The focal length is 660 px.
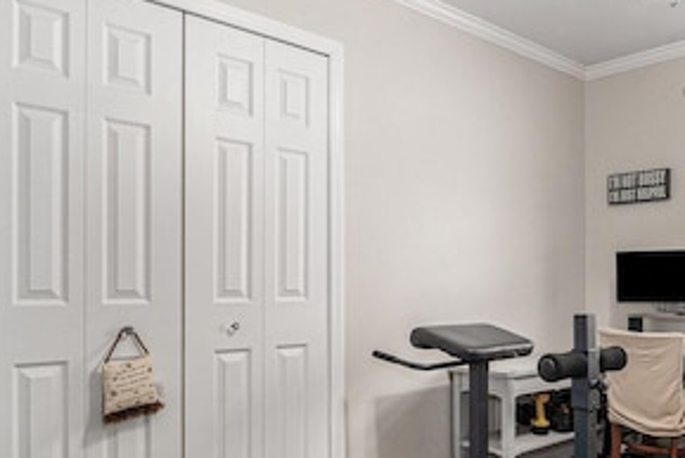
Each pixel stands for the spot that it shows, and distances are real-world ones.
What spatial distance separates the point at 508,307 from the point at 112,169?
2.32 m

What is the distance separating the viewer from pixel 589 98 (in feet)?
14.9

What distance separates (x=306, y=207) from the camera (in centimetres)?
319

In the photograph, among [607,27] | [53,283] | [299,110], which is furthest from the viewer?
[607,27]

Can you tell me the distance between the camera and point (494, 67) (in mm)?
4010

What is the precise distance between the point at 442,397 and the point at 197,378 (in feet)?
4.51

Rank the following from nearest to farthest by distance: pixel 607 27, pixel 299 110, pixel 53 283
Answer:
pixel 53 283 → pixel 299 110 → pixel 607 27

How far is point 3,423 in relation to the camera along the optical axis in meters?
2.48

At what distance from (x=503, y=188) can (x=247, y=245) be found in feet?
5.67

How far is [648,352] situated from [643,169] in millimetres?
1540

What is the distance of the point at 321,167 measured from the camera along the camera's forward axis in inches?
128

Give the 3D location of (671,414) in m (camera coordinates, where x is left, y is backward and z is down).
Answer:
(-1.65, -2.99, 0.93)

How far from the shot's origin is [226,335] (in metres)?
2.94

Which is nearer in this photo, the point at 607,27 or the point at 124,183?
the point at 124,183

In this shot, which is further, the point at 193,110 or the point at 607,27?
the point at 607,27

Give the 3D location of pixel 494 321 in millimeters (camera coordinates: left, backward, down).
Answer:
(-929, -3884, 564)

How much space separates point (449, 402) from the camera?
3.60 meters

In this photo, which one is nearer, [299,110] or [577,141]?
[299,110]

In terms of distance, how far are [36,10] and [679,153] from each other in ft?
11.1

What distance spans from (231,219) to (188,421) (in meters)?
0.85

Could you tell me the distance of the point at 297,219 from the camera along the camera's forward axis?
316 centimetres

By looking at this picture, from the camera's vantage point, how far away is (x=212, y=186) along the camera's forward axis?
2.95 m

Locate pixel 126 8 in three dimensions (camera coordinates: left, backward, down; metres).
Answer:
(0.77, -2.84, -0.82)
